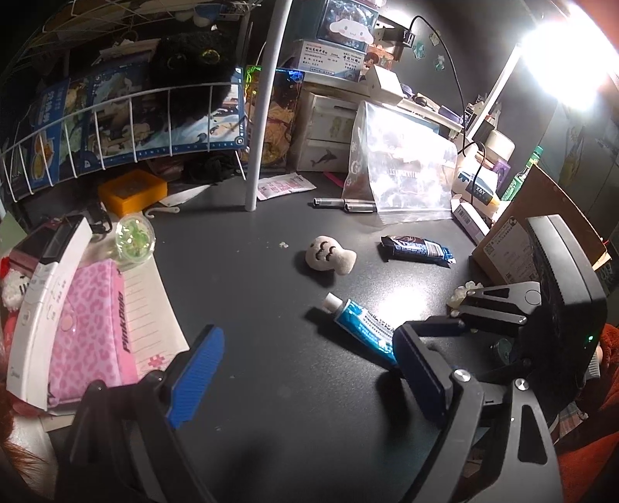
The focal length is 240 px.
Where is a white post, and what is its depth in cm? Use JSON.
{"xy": [263, 108], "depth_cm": 18.0}
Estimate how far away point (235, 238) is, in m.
0.23
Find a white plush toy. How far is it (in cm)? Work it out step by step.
Position in the image: (329, 257)
Endpoints: (309, 245), (350, 271)
Span in pixels = sqrt((350 - 309)**2 + (271 - 245)**2) = 49 px
True span ~ 4.6 cm
Depth = focal length * true span / span in pixels = 240 * 4.6 / 49 = 22.5 cm
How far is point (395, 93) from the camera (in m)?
0.25
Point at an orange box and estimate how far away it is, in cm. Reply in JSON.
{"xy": [132, 192], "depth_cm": 20.5}
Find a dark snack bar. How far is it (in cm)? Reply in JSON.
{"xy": [416, 250], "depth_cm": 26.5}
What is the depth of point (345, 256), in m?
0.22
